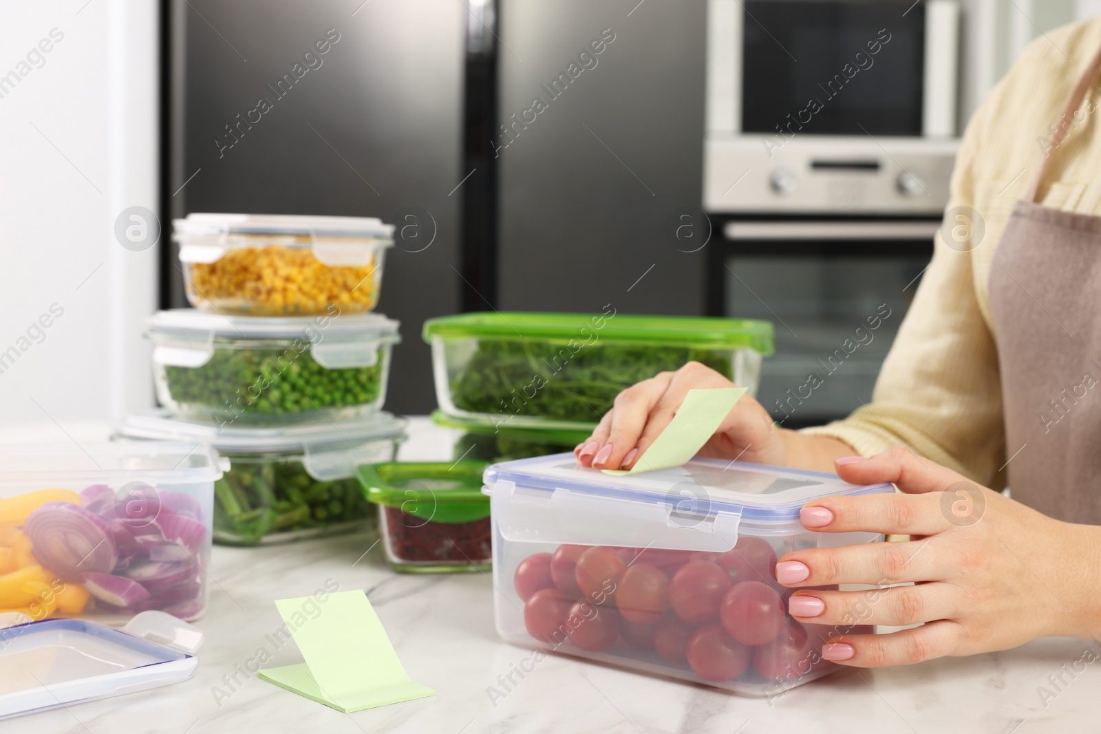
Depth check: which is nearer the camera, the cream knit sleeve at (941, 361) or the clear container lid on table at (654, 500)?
the clear container lid on table
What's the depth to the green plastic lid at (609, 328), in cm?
100 centimetres
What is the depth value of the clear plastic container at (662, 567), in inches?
29 inches
